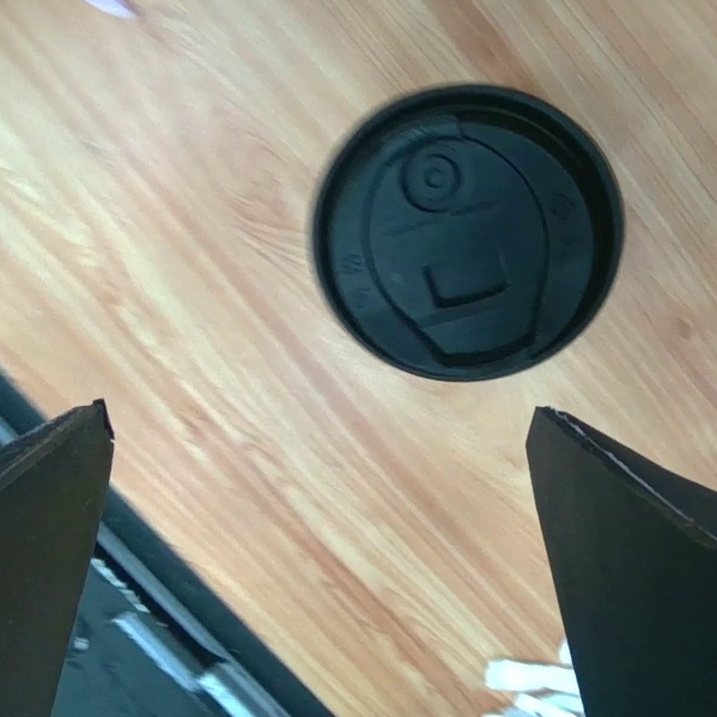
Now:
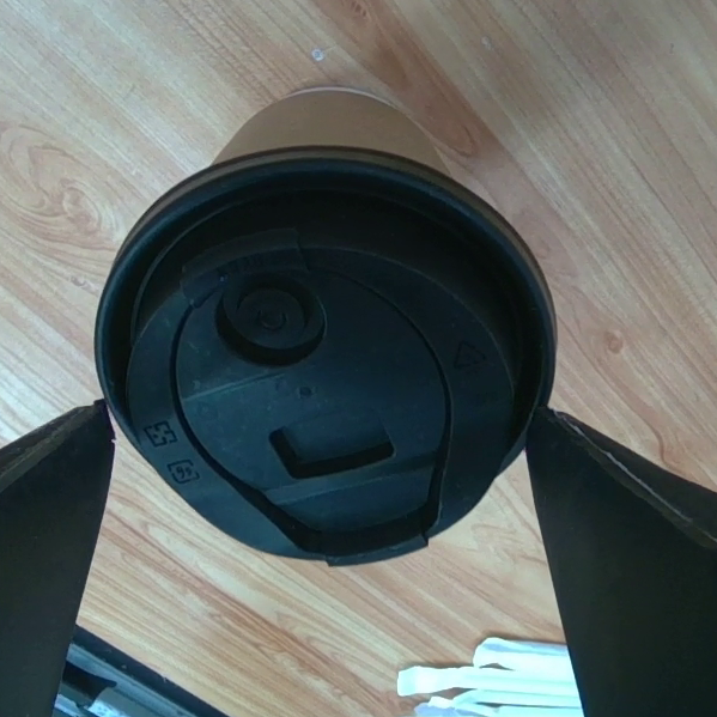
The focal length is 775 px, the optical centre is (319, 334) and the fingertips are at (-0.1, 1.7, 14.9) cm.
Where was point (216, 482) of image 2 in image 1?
[383, 307]
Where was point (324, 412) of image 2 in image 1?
[461, 254]
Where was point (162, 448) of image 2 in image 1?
[350, 276]
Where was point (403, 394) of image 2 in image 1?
[517, 237]
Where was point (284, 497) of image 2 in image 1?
[428, 323]
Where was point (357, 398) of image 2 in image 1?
[485, 241]
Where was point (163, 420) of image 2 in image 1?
[354, 254]
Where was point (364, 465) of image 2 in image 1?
[486, 297]
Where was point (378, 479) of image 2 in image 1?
[494, 311]
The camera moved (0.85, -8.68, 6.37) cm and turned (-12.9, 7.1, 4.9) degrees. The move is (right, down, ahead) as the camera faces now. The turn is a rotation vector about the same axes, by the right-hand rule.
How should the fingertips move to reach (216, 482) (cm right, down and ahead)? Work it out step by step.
Same point in image 1: (383, 307)
Lens distortion: small
Without the rotation = (383, 307) rotated by (12.9, -7.1, -4.9) degrees = (277, 127)
Disparity in y = 127 - 482 = -355 px
Pixels from centre = 127 - 334 = -207 px
Depth = (focal length * move down - pixels from centre * move ahead) / disparity = (775 * (-8.68) - (-207) * 6.37) / (-355) = (-6727 - (-1318.59)) / (-355) = -5408.41 / (-355) = 15.2 cm
Right of the camera = (x - centre x) * depth / focal length = (216 - 319) * 15.2 / 775 = -2.0 cm
Down from the camera = (y - centre y) * depth / focal length = (482 - 334) * 15.2 / 775 = 2.9 cm
From the fingertips = (right, down, depth) - fingertips = (-2.0, 2.9, 15.2) - (-0.1, 1.7, 14.9) = (-1.9, 1.2, 0.3) cm
Between the fingers? yes
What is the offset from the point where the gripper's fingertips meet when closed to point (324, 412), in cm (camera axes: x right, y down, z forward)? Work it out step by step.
Same point in image 1: (461, 254)
Lens distortion: small
Without the rotation = (461, 254) rotated by (12.9, -7.1, -4.9) degrees = (353, 64)
Disparity in y = 64 - 412 = -348 px
Pixels from centre = 64 - 334 = -270 px
Depth = (focal length * move down - pixels from centre * move ahead) / disparity = (775 * (-8.68) - (-270) * 6.37) / (-348) = (-6727 - (-1719.9)) / (-348) = -5007.1 / (-348) = 14.4 cm
Right of the camera = (x - centre x) * depth / focal length = (324 - 319) * 14.4 / 775 = 0.1 cm
Down from the camera = (y - centre y) * depth / focal length = (412 - 334) * 14.4 / 775 = 1.4 cm
From the fingertips = (right, down, depth) - fingertips = (0.1, 1.4, 14.4) - (-0.1, 1.7, 14.9) = (0.2, -0.3, -0.5) cm
Between the fingers? yes
